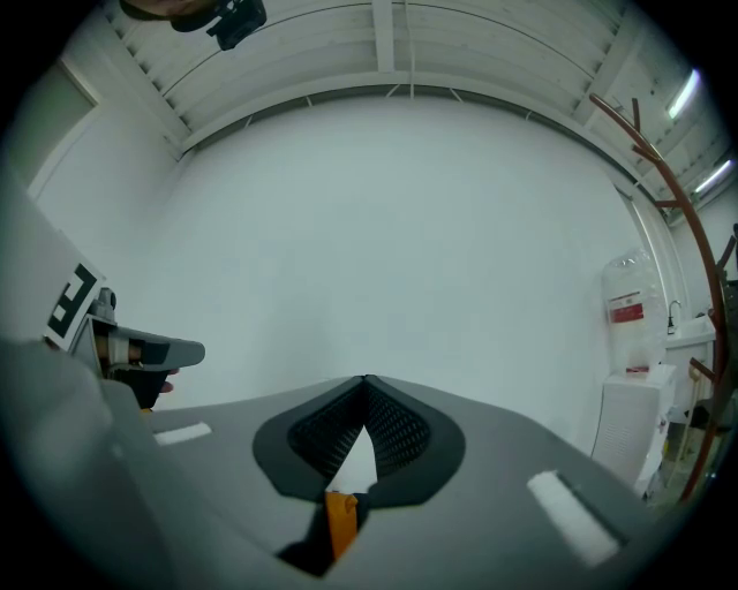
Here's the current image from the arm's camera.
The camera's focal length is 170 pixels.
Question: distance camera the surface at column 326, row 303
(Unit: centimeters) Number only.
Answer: 49.1

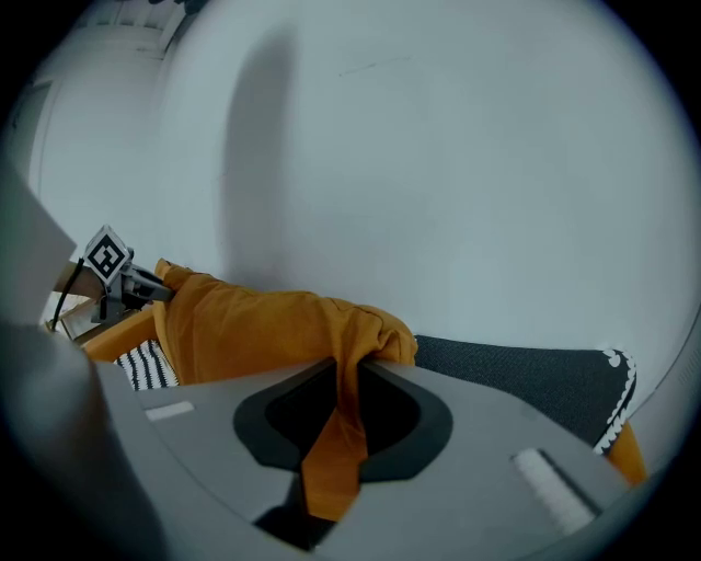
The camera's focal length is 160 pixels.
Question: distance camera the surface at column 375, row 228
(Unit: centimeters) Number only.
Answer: 20.3

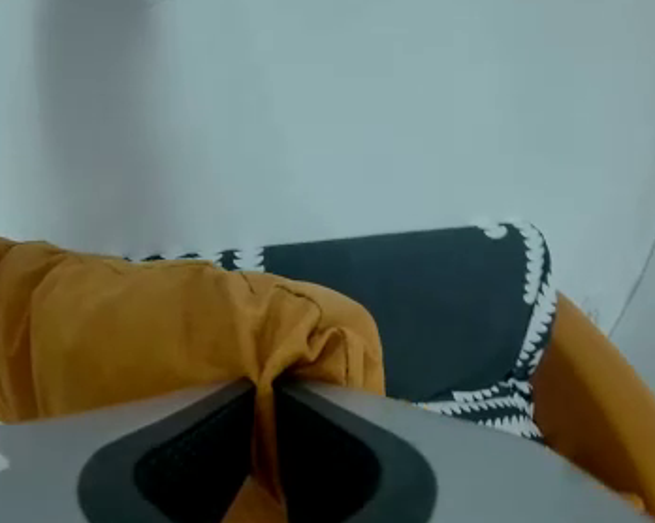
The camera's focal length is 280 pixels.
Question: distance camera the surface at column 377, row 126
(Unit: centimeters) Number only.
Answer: 36.1

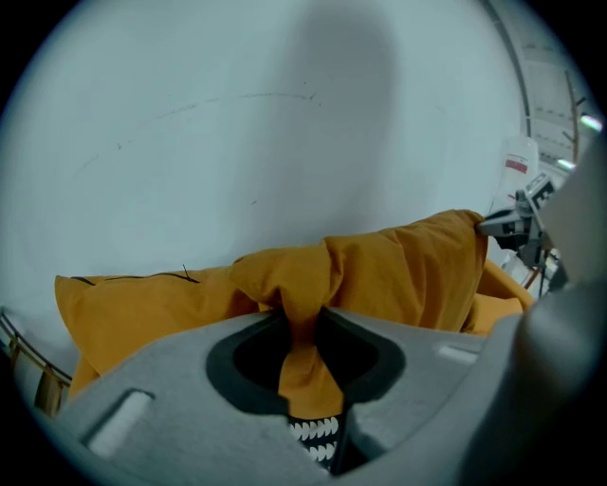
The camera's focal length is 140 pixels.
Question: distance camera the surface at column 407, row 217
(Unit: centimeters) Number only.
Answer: 33.4

